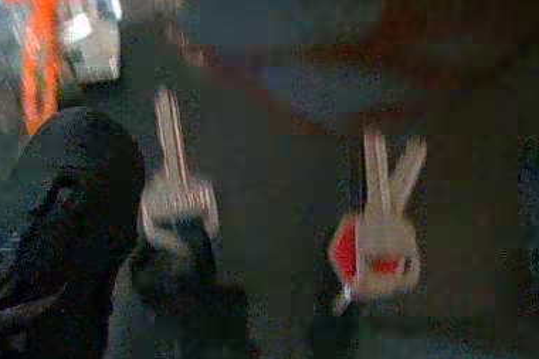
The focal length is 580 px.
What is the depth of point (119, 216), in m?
0.087
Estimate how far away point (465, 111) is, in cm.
19.8
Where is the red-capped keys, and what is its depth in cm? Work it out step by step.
Pixel: (376, 233)
Edges: (372, 299), (381, 131)
Size in the image = sqrt((381 - 372)^2 + (299 - 131)^2) = 168 px
Actual size: about 5.2 cm
Depth = focal length * actual size / size in the image = 580 * 5.2 / 168 = 18.0 cm
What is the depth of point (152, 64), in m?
0.184
